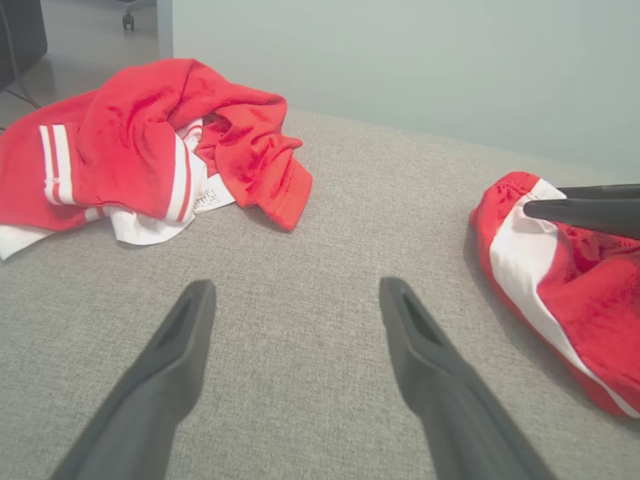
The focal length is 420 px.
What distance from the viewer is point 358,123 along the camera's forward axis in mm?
479

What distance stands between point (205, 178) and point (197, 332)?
8.71 inches

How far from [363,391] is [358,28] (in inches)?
24.68

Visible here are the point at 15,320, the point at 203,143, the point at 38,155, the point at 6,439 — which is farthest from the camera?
the point at 203,143

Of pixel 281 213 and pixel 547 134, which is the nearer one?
pixel 281 213

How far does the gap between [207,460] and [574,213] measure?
22.9 centimetres

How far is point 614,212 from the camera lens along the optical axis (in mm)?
225

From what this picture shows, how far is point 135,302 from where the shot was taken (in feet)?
0.725

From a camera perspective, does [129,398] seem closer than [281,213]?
Yes

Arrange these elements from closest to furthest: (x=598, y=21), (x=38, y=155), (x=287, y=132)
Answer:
1. (x=38, y=155)
2. (x=287, y=132)
3. (x=598, y=21)

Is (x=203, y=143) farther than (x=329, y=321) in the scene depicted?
Yes

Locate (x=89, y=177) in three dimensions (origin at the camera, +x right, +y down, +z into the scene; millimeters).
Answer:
(-142, -38, 248)

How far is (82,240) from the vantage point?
24.7cm

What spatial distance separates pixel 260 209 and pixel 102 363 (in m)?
0.143

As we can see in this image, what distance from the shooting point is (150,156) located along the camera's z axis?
0.861 ft

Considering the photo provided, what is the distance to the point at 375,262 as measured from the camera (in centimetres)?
27.3

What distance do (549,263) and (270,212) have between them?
0.170 m

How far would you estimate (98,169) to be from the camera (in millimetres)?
251

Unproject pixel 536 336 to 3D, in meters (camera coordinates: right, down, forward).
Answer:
(0.126, 0.057, 0.250)

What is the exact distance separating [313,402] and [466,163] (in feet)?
1.010

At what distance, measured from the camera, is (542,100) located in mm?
721

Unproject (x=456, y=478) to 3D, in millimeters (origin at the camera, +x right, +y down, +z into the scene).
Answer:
(21, 37, 66)

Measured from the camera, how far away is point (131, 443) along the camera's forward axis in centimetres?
6.1
